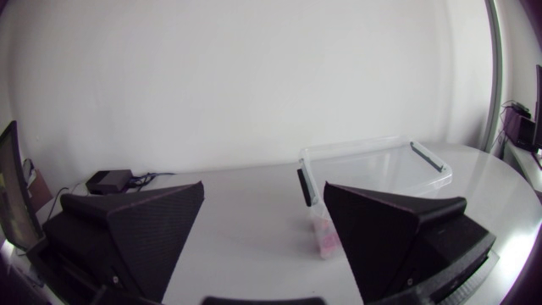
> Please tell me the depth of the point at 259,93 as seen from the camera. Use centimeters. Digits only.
59.1
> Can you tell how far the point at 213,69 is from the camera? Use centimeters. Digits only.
55.8
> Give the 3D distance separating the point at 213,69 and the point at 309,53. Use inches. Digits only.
11.9
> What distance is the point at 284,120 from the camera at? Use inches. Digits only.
24.7
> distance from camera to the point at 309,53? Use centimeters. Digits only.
54.3
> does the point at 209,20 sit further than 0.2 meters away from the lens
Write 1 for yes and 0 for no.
1
